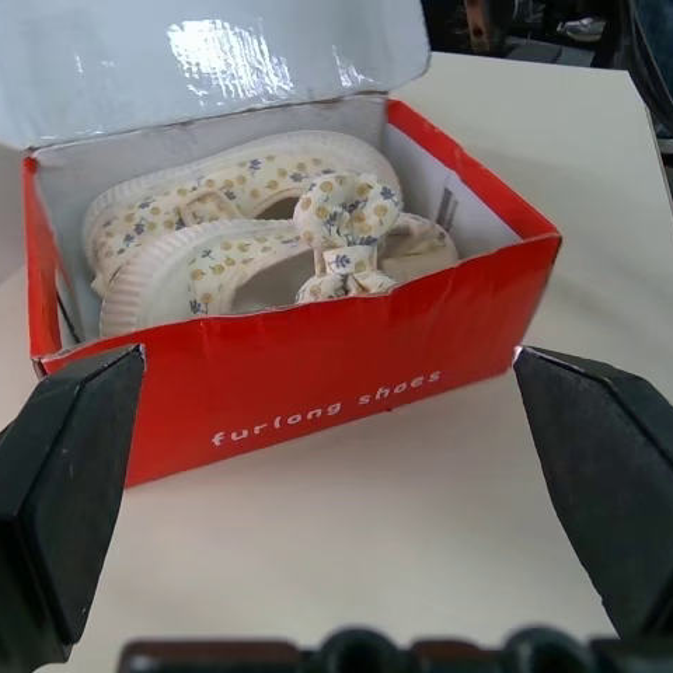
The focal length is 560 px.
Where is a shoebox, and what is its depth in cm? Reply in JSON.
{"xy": [114, 91], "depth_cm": 26.5}
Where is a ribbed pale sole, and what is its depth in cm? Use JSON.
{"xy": [354, 154], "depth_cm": 28.1}
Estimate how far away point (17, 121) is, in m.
0.254
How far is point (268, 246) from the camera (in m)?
0.227
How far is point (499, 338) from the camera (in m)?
0.226
